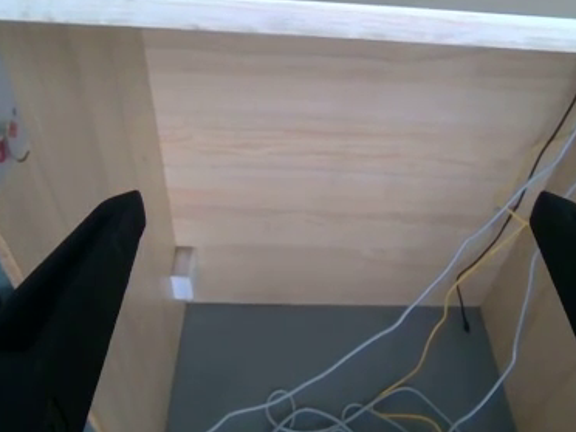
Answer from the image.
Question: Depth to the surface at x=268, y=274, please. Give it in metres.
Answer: 1.194m

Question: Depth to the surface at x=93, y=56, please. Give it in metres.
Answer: 0.582m

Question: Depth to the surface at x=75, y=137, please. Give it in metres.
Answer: 0.525m

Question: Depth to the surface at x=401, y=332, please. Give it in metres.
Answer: 1.235m

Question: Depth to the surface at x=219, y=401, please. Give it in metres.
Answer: 1.118m

